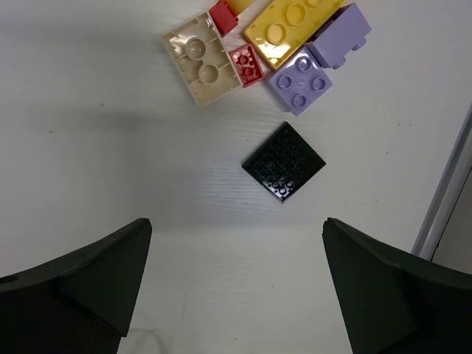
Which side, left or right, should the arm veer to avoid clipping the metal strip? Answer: Left
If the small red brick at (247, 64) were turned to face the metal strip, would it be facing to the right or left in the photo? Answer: Right
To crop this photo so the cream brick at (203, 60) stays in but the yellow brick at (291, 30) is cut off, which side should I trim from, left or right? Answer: Right
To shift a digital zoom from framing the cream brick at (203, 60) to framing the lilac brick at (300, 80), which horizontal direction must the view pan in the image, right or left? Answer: Right
